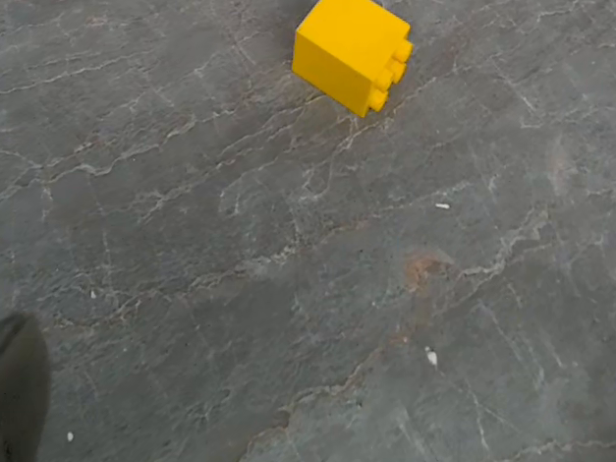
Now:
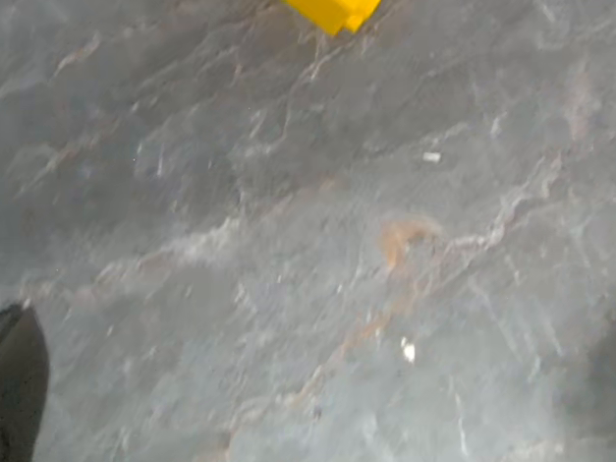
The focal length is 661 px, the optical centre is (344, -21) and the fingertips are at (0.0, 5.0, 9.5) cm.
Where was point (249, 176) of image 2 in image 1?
[302, 216]
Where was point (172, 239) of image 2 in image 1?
[244, 260]
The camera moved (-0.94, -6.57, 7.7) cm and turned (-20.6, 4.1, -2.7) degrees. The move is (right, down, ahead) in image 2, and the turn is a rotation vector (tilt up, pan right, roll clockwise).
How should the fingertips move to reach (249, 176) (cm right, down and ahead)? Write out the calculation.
In image 1: (302, 216)
Lens distortion: small
With the camera's turn undone = (302, 216) rotated by (20.6, -4.1, 2.7) degrees = (252, -34)
Parallax in y = -34 - 176 = -210 px
Pixels from centre = -34 - (-21) = -13 px
Depth = (focal length * move down - pixels from centre * move ahead) / parallax = (661 * (-6.57) - (-13) * 7.7) / (-210) = (-4342.77 - (-100.1)) / (-210) = -4242.67 / (-210) = 20.2 cm
Right of the camera: about -2.9 cm
Down from the camera: about 5.6 cm
Offset = (right, down, depth) - fingertips = (-2.9, 5.6, 20.2) - (0.0, 5.0, 9.5) = (-2.9, 0.6, 10.7) cm
Would the fingertips close on that exact spot? no
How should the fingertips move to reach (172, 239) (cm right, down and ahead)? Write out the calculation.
In image 1: (244, 260)
Lens distortion: small
With the camera's turn undone = (244, 260) rotated by (20.6, -4.1, 2.7) degrees = (197, 3)
Parallax in y = 3 - 239 = -236 px
Pixels from centre = 3 - (-21) = 24 px
Depth = (focal length * move down - pixels from centre * move ahead) / parallax = (661 * (-6.57) - 24 * 7.7) / (-236) = (-4342.77 - 184.8) / (-236) = -4527.57 / (-236) = 19.2 cm
Right of the camera: about -5.0 cm
Down from the camera: about 7.1 cm
Offset = (right, down, depth) - fingertips = (-5.0, 7.1, 19.2) - (0.0, 5.0, 9.5) = (-5.0, 2.1, 9.7) cm
Would the fingertips close on that exact spot? no
